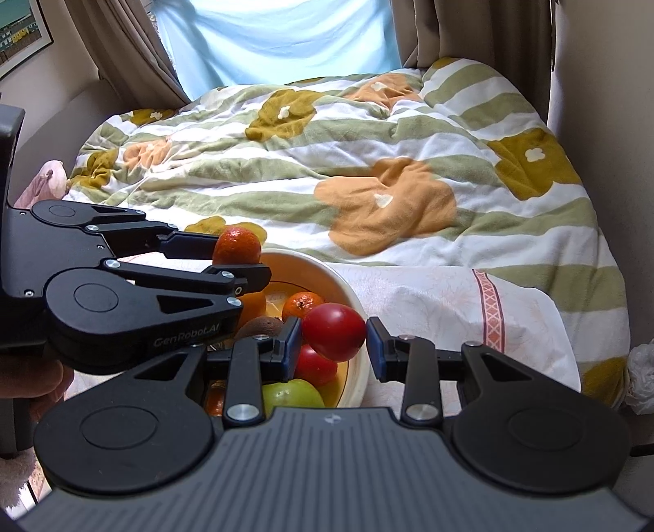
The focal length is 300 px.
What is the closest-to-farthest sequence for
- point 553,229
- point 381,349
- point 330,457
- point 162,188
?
point 330,457 → point 381,349 → point 553,229 → point 162,188

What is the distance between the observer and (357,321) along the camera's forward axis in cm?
13.6

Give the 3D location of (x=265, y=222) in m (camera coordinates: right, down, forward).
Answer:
(-0.131, -0.059, 0.609)

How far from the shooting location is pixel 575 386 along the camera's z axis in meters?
0.147

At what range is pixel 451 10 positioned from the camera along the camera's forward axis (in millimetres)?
667

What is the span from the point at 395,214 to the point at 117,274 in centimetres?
48.4

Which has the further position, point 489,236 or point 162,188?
point 162,188

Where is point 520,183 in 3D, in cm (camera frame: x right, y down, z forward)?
(38.6, -13.9, 52.4)

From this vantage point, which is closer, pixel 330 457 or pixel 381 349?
pixel 330 457

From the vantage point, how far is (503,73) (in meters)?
0.847

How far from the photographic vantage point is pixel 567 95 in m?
0.696

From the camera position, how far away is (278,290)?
274 mm

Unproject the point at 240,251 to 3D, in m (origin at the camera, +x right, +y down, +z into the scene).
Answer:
(-0.056, 0.000, 0.183)

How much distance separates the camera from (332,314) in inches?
5.34

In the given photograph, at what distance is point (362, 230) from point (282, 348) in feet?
1.464

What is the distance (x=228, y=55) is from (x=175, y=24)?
37.1 centimetres

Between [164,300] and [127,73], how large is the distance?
5.562 feet

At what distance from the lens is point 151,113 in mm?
1231

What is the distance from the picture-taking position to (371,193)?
0.586 meters

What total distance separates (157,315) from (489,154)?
67.9cm

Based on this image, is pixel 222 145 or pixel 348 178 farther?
pixel 222 145

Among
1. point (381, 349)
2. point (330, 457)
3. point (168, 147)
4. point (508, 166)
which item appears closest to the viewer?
point (330, 457)

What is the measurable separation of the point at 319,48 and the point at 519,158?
1.006m
